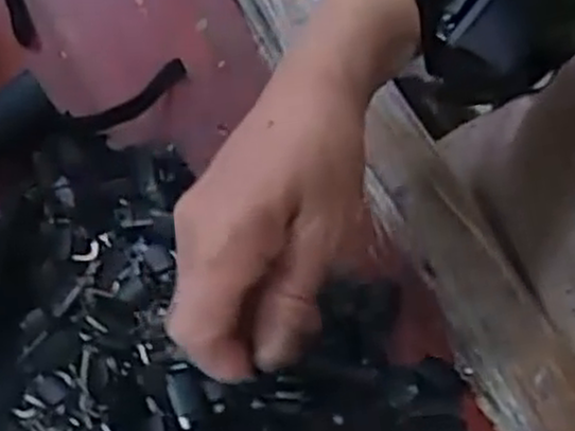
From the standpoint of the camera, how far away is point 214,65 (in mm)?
465

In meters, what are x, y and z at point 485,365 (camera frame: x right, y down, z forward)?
(0.091, 0.069, 0.377)

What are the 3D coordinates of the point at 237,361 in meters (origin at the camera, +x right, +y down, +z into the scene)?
(-0.018, 0.051, 0.286)

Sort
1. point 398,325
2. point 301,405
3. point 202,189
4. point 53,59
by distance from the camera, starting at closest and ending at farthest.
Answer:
point 202,189
point 301,405
point 398,325
point 53,59

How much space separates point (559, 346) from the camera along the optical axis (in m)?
0.38

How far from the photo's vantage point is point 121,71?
474 millimetres

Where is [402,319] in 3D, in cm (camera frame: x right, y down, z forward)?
(5.6, 5.1, 40.1)

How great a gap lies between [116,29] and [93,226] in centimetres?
13.2

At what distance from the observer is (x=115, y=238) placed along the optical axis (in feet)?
1.36

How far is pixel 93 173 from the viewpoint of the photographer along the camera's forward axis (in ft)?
1.40

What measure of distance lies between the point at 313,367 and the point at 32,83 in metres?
0.22

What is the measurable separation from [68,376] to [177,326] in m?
0.13

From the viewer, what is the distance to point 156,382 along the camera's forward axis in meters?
0.36

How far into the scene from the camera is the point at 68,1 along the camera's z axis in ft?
1.60

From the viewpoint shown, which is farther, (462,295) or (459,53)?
(462,295)

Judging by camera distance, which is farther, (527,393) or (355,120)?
(527,393)

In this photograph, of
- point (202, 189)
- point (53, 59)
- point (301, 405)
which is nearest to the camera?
point (202, 189)

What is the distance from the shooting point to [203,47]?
0.47 m

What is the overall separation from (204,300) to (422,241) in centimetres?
16.0

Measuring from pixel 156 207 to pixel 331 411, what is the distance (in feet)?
0.45

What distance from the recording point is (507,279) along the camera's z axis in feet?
1.28

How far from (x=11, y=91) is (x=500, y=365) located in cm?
28.8

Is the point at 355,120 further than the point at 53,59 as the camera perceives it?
No
